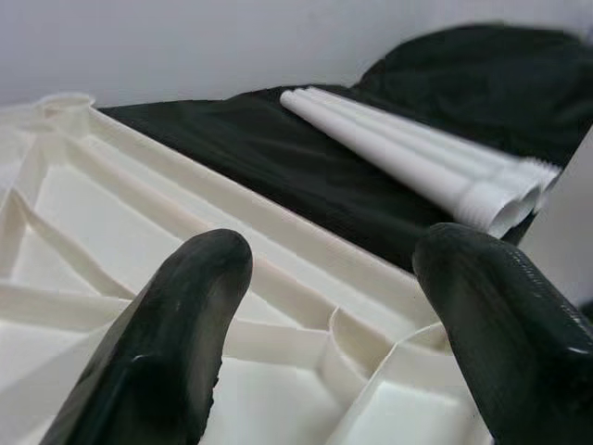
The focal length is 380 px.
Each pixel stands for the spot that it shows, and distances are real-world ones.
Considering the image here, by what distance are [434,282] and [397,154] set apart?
324mm

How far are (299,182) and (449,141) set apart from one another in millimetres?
190

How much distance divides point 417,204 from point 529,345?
0.318m

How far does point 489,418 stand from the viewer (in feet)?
0.228

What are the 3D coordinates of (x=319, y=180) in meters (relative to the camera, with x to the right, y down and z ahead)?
(0.019, -0.042, 0.383)

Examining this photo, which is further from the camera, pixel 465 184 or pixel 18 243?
pixel 465 184

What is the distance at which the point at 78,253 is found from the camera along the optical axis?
240 millimetres

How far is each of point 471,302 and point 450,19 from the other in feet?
3.158

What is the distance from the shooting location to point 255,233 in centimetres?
26.9

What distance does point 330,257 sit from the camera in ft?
0.801

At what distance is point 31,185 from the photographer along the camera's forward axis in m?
0.294

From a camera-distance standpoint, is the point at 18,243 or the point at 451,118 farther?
the point at 451,118

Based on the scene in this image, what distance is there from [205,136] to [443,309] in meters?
0.396

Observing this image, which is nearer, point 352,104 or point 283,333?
point 283,333

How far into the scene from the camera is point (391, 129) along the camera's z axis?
1.474ft

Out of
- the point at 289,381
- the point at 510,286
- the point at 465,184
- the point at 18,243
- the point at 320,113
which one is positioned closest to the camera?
the point at 510,286

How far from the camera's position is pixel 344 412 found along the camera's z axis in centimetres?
16.6

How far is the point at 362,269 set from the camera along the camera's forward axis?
232 millimetres

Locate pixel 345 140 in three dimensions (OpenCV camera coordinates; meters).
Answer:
(0.053, -0.096, 0.443)

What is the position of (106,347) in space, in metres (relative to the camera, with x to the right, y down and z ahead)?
(-0.031, 0.020, 0.060)

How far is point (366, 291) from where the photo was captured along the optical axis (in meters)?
0.226

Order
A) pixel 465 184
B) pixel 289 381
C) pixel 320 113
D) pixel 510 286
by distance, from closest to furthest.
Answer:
pixel 510 286
pixel 289 381
pixel 465 184
pixel 320 113

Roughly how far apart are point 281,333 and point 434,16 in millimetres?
874
